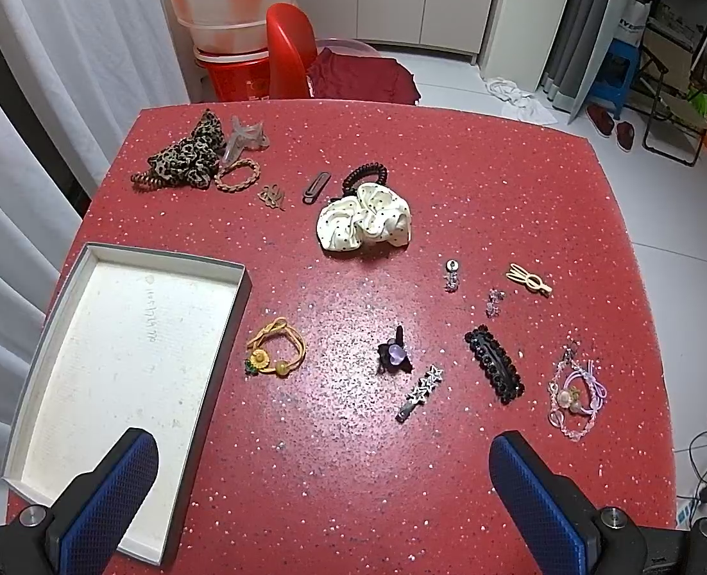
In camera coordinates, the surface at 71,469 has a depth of 29 cm.
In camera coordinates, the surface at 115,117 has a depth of 70 cm.
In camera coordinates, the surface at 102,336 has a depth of 36 cm.
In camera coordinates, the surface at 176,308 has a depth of 38 cm.
